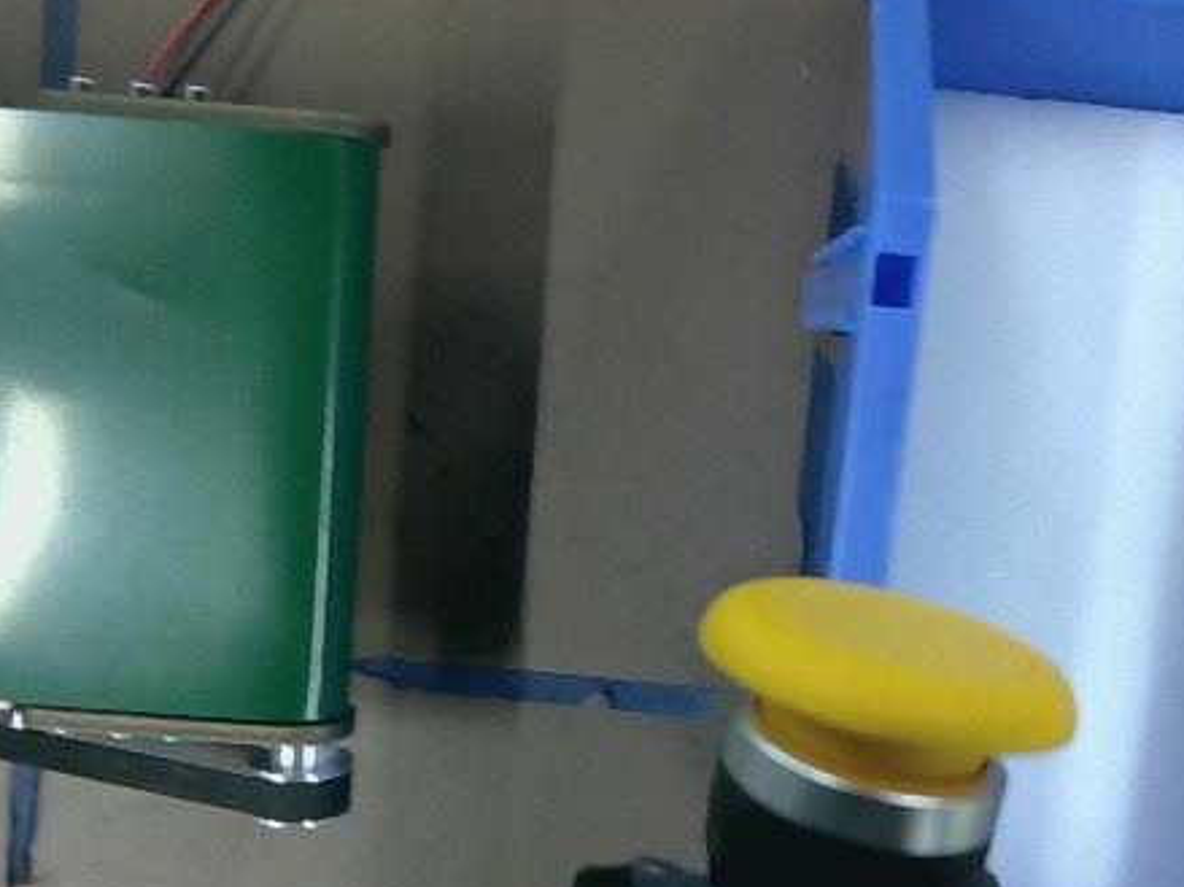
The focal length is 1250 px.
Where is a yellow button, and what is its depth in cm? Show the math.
Location: (885, 688)
Endpoints: (699, 629), (1050, 746)
Apparent span = √((1050 − 699)² + (746 − 629)²) = 370 px
Physical span ≈ 4.4 cm
Depth = focal length × physical span ÷ apparent span = 1250 × 4.4 ÷ 370 = 14.9 cm
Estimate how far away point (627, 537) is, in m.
0.387
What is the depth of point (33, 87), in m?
0.372
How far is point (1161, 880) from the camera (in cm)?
37.5
